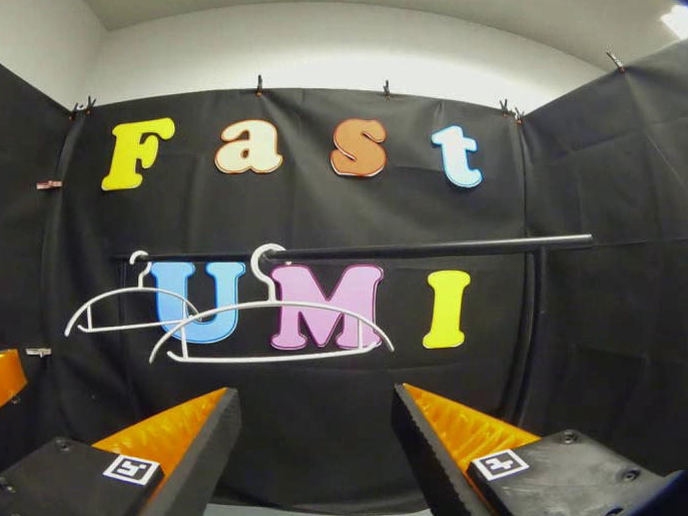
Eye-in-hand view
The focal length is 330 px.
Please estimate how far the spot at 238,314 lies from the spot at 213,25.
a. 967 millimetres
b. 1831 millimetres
b. 1831 millimetres
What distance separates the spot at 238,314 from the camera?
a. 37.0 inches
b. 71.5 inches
a. 37.0 inches
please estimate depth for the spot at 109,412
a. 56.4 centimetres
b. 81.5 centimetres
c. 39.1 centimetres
b. 81.5 centimetres
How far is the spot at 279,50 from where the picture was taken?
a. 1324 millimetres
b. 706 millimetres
a. 1324 millimetres
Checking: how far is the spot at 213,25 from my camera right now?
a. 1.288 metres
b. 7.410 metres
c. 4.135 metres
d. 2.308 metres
a. 1.288 metres
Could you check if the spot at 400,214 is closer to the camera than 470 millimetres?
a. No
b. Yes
a. No
